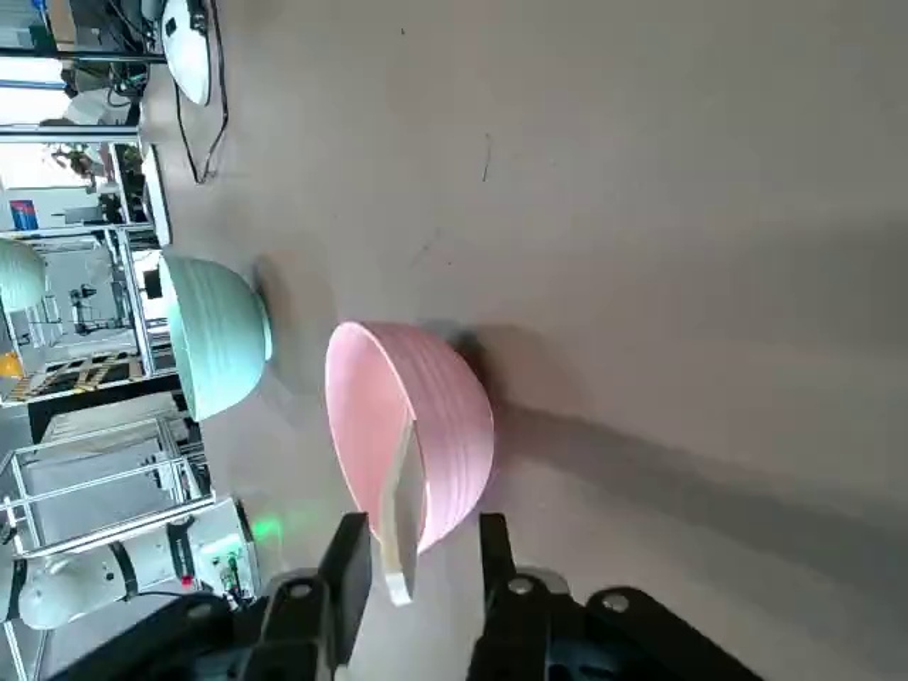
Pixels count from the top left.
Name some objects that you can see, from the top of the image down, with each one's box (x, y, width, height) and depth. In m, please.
mint green bowl: [160, 250, 112, 171], 0.580 m
pink bowl: [326, 322, 168, 230], 0.317 m
white spatula: [379, 417, 47, 190], 0.156 m

